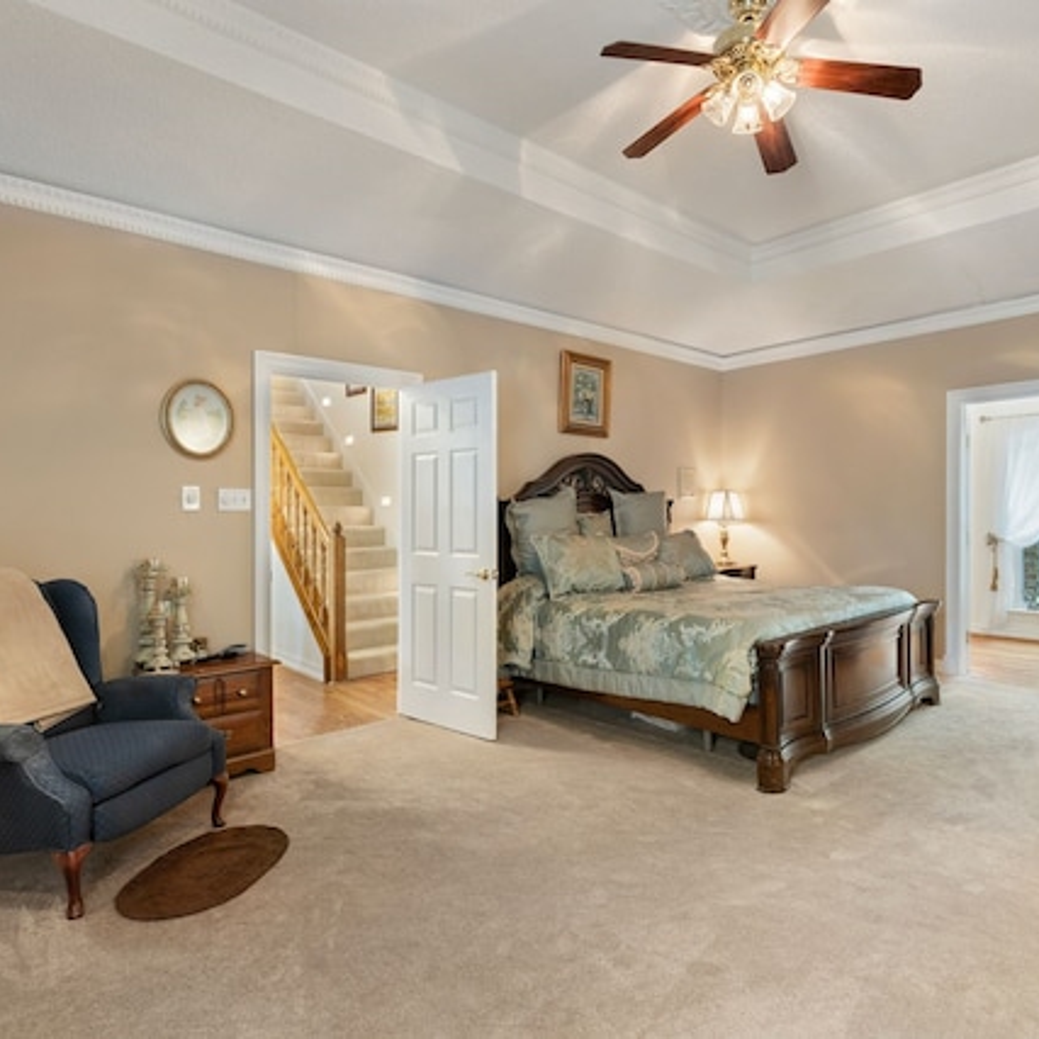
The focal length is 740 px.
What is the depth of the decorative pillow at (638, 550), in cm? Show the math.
Opposite edges: (611, 544), (661, 537)
True size ≈ 34.4 cm
Size in pixels = √((661 - 611)² + (544 - 537)²) = 50 px
Distance = focal length · true size / size in pixels = 740 · 34.4 / 50 = 509.1 cm
